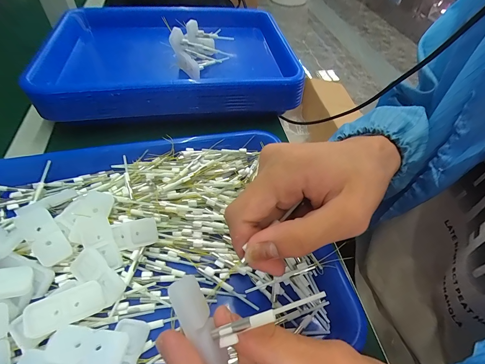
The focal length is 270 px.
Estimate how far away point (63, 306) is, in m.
0.188
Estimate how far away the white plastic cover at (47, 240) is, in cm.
22.2
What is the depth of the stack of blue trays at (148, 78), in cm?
40.9
